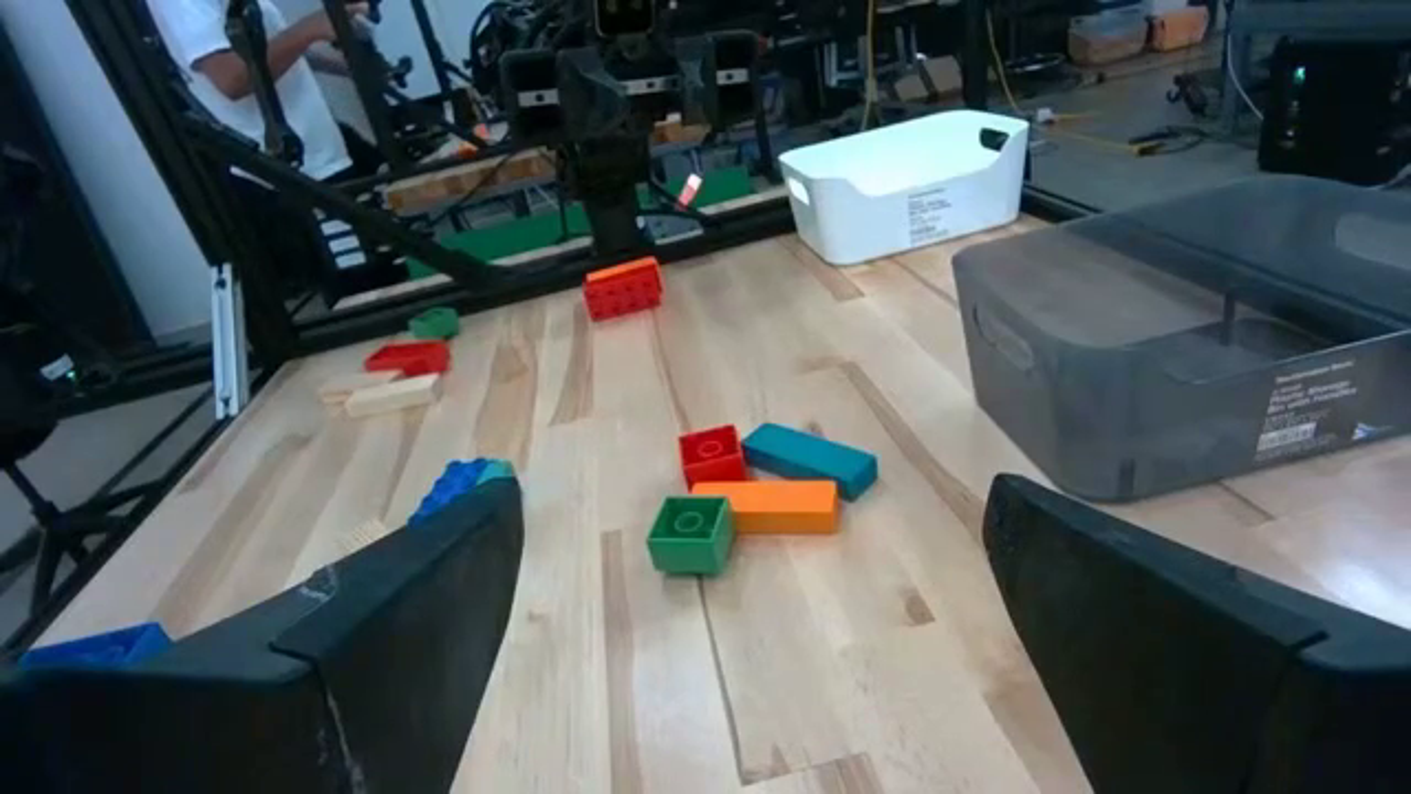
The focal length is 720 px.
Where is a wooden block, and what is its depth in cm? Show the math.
Location: (413, 393)
Edges: (344, 405), (440, 387)
Size in pixels = √((440 − 344)² + (405 − 387)²) = 98 px
Real size ≈ 7.9 cm
Distance = focal length × real size / size in pixels = 720 × 7.9 / 98 = 58.0 cm
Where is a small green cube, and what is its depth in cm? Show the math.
Location: (693, 530)
Edges: (649, 535), (733, 535)
Size in pixels = 733 − 649 = 84 px
Real size ≈ 3.8 cm
Distance = focal length × real size / size in pixels = 720 × 3.8 / 84 = 32.6 cm
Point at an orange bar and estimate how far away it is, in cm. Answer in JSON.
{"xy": [777, 506], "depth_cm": 33.8}
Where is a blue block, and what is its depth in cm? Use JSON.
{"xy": [785, 451], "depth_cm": 37.8}
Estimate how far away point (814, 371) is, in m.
0.474
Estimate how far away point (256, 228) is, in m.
0.686
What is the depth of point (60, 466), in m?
2.191
